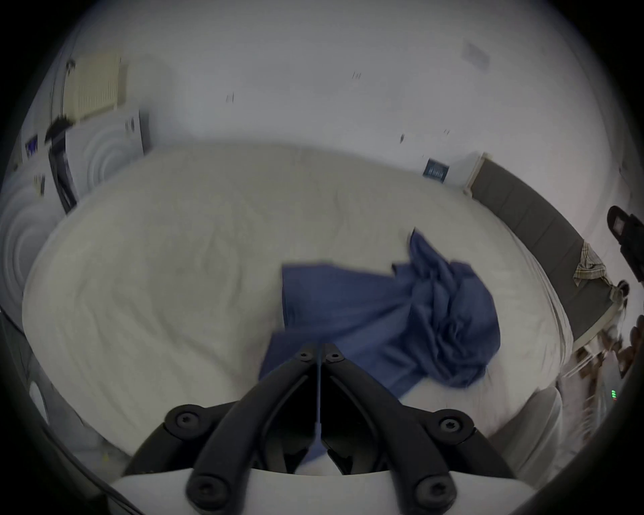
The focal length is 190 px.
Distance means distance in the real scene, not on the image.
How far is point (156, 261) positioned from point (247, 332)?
0.675 ft

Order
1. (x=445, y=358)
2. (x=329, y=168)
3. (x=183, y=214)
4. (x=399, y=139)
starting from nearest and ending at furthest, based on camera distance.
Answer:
(x=445, y=358), (x=183, y=214), (x=329, y=168), (x=399, y=139)

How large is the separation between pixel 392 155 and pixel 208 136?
1089mm

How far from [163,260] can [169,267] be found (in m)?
0.024

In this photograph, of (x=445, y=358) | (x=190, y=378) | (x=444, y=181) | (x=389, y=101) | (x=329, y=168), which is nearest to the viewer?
(x=190, y=378)

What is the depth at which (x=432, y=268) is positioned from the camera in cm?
32.8

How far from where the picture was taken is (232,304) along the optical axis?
22.9 cm

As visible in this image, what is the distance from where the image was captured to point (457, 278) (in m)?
0.306

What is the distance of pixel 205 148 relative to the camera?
65.5 centimetres

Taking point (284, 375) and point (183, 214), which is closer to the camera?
point (284, 375)

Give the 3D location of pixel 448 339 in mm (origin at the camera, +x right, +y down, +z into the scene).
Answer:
(192, 124, 233)

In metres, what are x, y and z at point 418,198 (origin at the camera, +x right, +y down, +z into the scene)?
(0.356, -0.224, 0.631)

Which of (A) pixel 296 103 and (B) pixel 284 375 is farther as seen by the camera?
(A) pixel 296 103

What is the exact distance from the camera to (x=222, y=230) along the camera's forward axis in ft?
1.039

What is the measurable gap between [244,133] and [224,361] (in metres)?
1.105

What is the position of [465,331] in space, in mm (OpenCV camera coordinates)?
(223, 114, 231)

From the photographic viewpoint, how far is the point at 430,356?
0.691ft

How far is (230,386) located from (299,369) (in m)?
0.150

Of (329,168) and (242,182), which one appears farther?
(329,168)

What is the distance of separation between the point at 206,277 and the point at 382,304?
0.854 ft

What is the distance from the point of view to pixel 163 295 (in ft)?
0.677

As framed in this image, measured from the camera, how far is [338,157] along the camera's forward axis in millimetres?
792

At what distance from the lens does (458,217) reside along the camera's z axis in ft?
1.988
